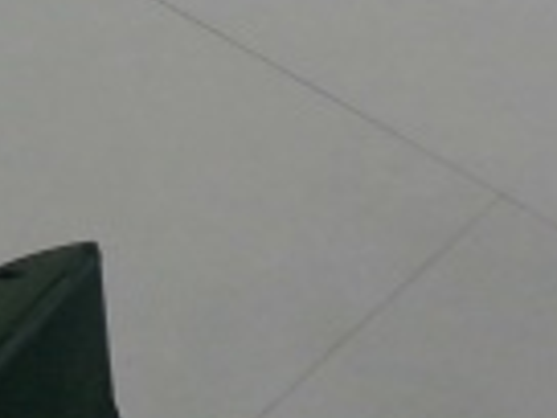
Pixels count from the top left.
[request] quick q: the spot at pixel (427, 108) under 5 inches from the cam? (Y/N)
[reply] N
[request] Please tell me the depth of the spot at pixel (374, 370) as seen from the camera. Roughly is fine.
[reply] 6 inches
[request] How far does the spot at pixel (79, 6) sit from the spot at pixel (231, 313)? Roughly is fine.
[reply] 4 inches
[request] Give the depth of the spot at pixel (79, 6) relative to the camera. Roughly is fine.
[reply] 9 inches
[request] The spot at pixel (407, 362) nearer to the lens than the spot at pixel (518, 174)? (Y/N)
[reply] Y
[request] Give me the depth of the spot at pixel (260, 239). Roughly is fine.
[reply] 7 inches
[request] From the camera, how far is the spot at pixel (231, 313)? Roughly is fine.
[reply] 6 inches
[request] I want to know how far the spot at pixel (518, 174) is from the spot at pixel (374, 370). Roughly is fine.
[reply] 2 inches
